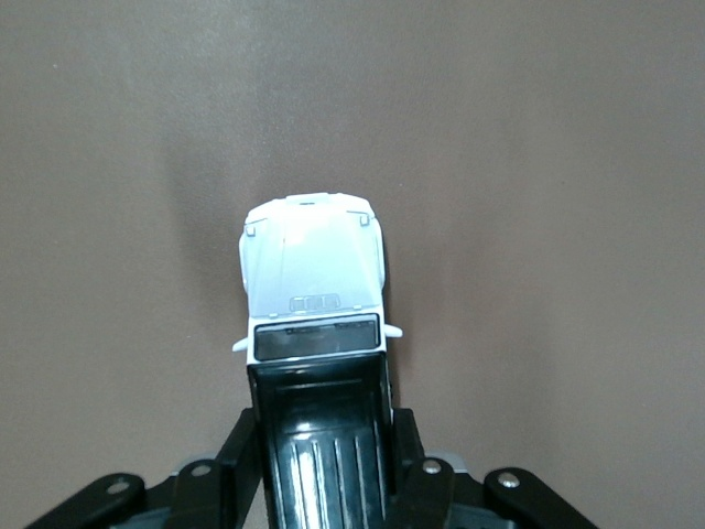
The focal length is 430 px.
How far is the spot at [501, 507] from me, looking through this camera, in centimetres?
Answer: The spot at [501, 507] sits about 9.9 centimetres away.
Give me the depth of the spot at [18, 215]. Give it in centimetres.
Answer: Somewhere near 16.5 centimetres.
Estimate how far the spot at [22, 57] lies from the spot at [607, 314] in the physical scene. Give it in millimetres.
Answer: Estimated: 257 millimetres.
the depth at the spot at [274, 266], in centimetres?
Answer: It's roughly 15.0 centimetres from the lens.
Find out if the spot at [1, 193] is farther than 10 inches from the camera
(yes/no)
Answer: No
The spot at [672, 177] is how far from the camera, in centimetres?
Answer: Somewhere near 18.1 centimetres.
